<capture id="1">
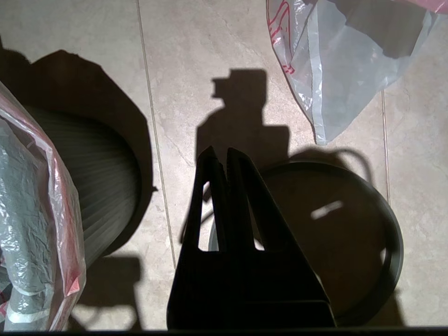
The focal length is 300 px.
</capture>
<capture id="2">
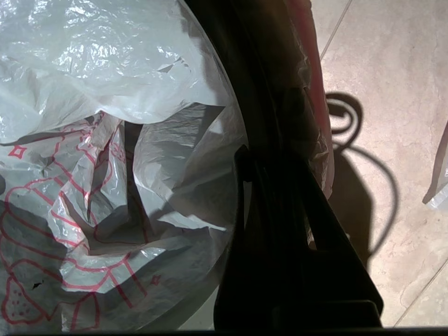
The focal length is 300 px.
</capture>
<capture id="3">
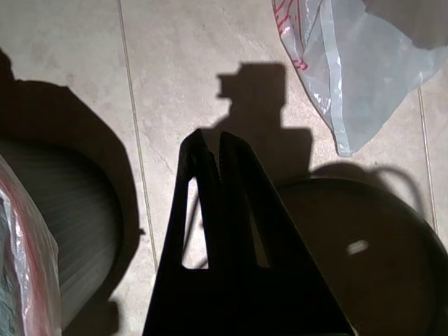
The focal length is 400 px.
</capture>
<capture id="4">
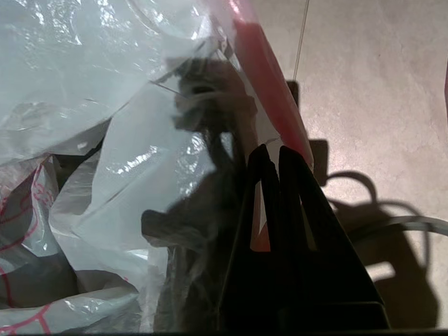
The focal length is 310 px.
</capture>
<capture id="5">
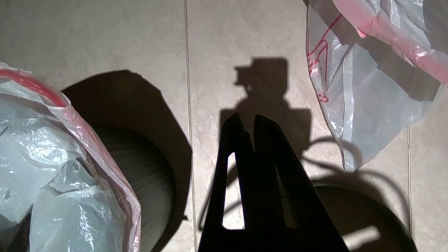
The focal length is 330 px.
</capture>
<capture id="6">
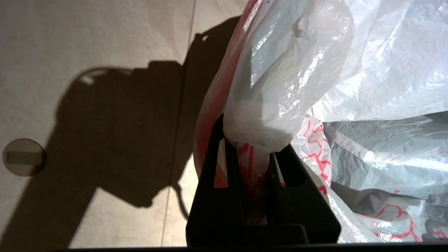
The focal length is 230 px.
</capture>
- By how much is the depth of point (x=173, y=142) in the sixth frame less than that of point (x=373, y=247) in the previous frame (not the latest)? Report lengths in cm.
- 8.6 centimeters
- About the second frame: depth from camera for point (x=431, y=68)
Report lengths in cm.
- ~34.0 centimeters
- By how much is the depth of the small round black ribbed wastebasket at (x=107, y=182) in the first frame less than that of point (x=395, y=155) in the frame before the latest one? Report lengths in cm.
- 12.5 centimeters
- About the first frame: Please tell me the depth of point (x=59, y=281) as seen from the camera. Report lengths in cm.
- ~19.1 centimeters
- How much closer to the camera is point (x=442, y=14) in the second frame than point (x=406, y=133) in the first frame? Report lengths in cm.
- 7.9 centimeters
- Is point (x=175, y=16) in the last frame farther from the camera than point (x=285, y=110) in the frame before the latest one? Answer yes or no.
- no
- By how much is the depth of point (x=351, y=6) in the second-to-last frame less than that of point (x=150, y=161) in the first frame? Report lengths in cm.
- 10.2 centimeters
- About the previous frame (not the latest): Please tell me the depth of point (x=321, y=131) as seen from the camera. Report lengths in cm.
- ~46.7 centimeters
